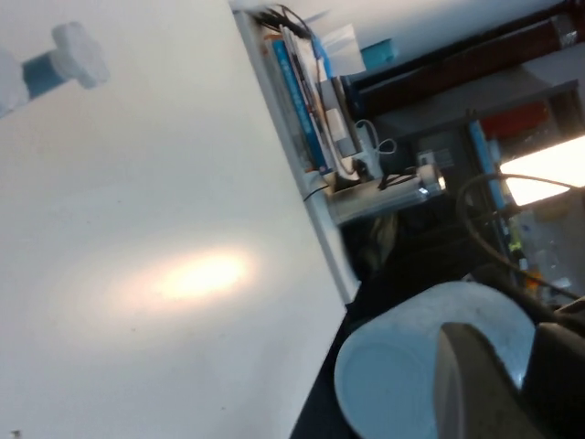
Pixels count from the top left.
In this image, the depth of pixel x=566, y=349 is roughly 9.9 centimetres.
In this image, the depth of pixel x=163, y=164 is roughly 59.7 centimetres.
In this image, the depth of pixel x=466, y=100 is roughly 214.4 centimetres.
In this image, the depth of pixel x=53, y=151 is roughly 45.9 centimetres.
